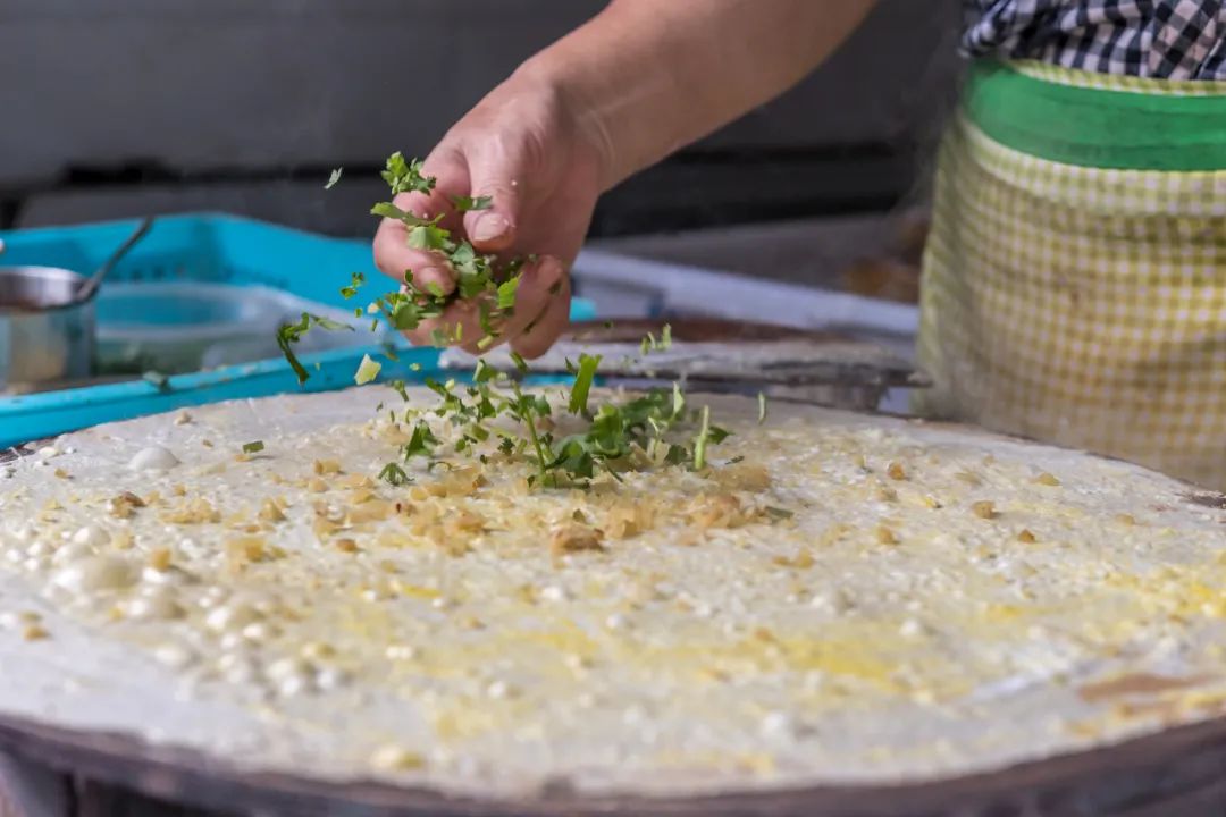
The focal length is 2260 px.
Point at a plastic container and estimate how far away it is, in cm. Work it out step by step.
Location: (208, 327)
Edges: (100, 327), (384, 325)
Apparent span = sqrt((384 - 100)^2 + (327 - 325)^2) = 284 px
True span ≈ 18.0 cm
Distance from the camera = focal length * true span / apparent span = 2260 * 18.0 / 284 = 143.2 cm
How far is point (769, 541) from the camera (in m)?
0.880
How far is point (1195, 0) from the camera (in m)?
1.054
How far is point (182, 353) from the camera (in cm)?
136.5
